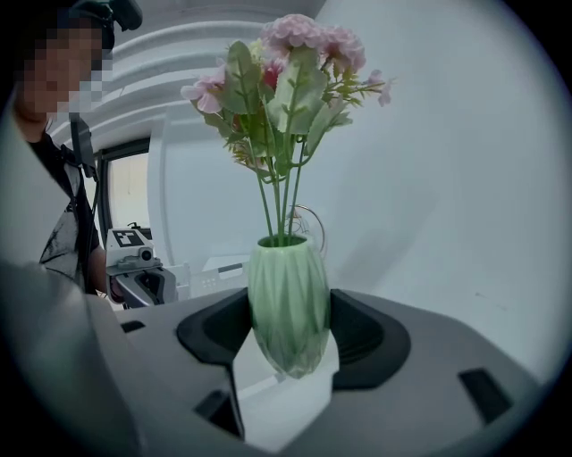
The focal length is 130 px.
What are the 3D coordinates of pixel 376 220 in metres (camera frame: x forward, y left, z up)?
(0.296, -0.213, 0.009)

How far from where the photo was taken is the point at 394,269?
248 millimetres

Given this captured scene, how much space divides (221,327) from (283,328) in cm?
3.5

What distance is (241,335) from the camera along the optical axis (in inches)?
2.81

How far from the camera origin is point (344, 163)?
38.7 cm

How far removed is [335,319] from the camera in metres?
0.076

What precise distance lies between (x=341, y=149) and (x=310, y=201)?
20.4 centimetres

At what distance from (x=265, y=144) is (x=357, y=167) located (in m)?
0.351

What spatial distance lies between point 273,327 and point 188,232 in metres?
0.857

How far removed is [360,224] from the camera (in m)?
0.345

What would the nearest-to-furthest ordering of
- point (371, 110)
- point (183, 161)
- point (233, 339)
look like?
point (233, 339)
point (371, 110)
point (183, 161)

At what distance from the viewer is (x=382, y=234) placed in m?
0.280

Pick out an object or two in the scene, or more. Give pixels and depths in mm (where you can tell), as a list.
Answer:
- vase (289,307): 65 mm
- flowers (287,80)

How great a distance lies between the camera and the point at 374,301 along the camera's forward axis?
0.062 m

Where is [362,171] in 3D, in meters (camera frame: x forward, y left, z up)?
(0.325, -0.197, 0.140)

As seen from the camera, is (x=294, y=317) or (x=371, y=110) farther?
(x=371, y=110)

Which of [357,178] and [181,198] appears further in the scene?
[181,198]

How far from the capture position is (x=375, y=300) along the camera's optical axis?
63 millimetres
